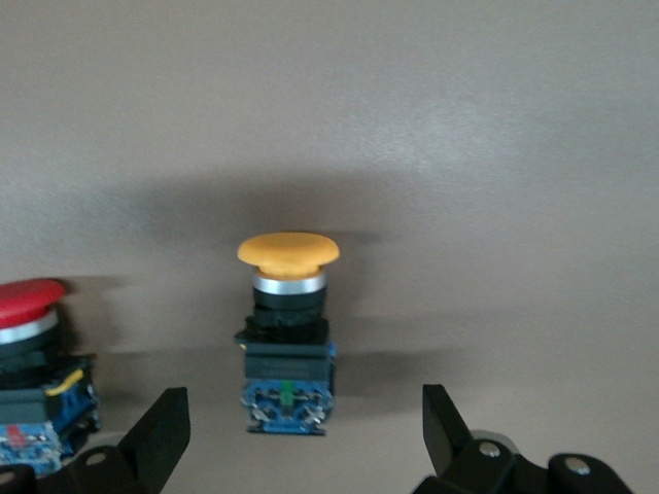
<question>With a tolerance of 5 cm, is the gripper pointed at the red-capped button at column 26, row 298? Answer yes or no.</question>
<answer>No</answer>
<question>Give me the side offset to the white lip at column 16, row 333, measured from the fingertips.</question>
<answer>Left by 11.7 cm</answer>
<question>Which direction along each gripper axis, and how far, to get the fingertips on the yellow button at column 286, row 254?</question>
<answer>Left by 0.6 cm, then up by 5.8 cm, then back by 0.5 cm</answer>
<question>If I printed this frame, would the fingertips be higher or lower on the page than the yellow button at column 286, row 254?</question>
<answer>Lower</answer>
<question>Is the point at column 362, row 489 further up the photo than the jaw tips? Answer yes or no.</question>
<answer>No</answer>
